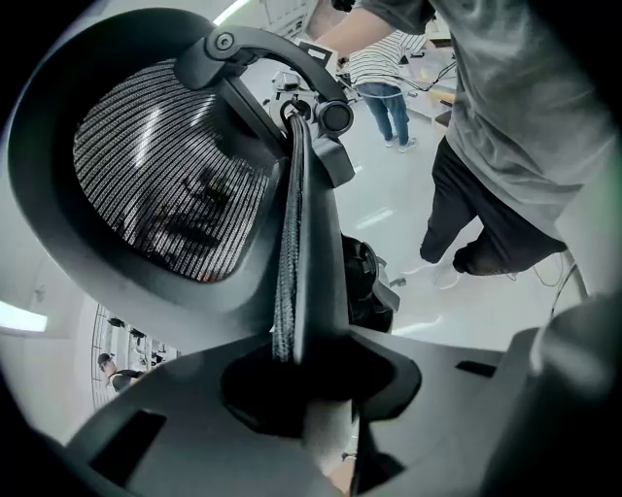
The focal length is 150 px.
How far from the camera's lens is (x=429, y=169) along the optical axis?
100.4 centimetres

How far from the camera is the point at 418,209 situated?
40.11 inches

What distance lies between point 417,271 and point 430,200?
59.4 centimetres

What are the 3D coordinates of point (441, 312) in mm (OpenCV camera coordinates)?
(881, 426, 762)

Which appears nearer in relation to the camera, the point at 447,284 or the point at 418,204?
the point at 447,284

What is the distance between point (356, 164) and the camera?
4.741 feet

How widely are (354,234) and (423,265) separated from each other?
2.064 ft

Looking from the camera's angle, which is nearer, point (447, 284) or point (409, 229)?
point (447, 284)

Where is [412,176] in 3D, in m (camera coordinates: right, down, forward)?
(0.896, -0.668, 1.083)

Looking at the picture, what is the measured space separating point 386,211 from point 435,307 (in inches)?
33.69

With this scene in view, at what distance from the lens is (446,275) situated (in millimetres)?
816

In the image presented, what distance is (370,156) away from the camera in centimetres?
136.2

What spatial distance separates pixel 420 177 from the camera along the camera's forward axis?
104.2 centimetres

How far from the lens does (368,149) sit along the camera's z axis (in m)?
1.39

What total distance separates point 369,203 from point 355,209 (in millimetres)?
148

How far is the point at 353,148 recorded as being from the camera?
1515mm

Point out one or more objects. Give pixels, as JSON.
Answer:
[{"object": "mesh panel", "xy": [164, 184]}]
